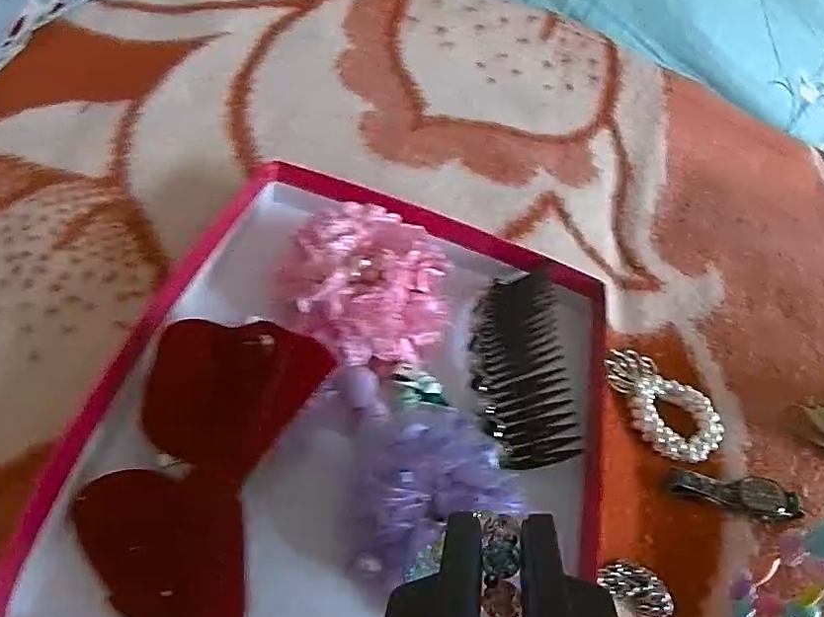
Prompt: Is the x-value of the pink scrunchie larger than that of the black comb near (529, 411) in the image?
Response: no

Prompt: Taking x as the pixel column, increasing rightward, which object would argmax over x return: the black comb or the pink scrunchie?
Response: the black comb

